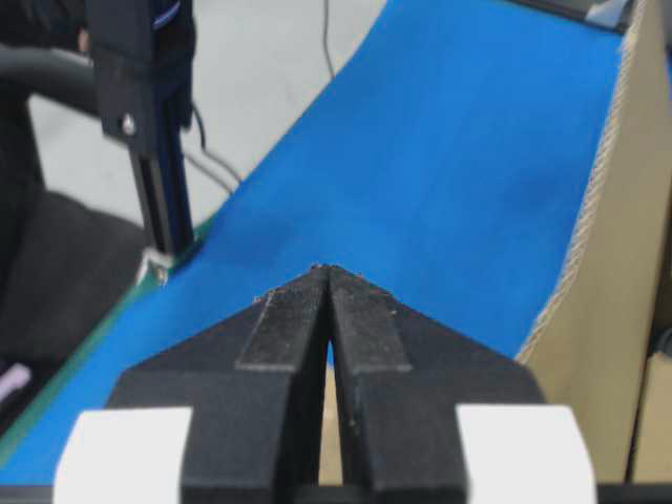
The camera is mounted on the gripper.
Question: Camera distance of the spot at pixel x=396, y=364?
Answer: 9.9 centimetres, roughly.

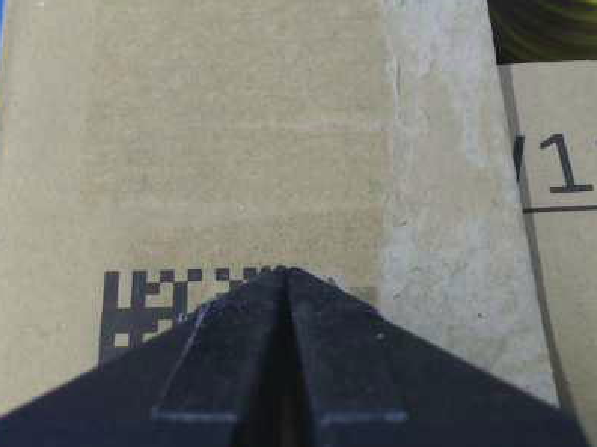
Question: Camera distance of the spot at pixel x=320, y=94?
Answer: 17.5 centimetres, roughly.

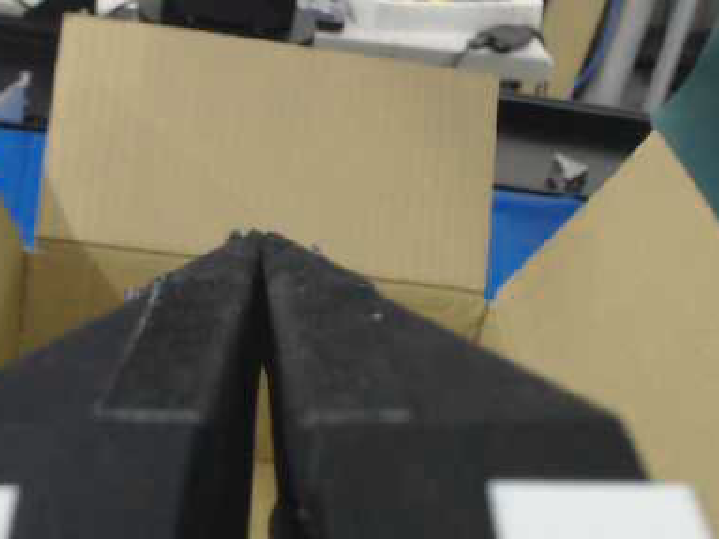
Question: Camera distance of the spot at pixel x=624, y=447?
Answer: 9.2 centimetres, roughly.

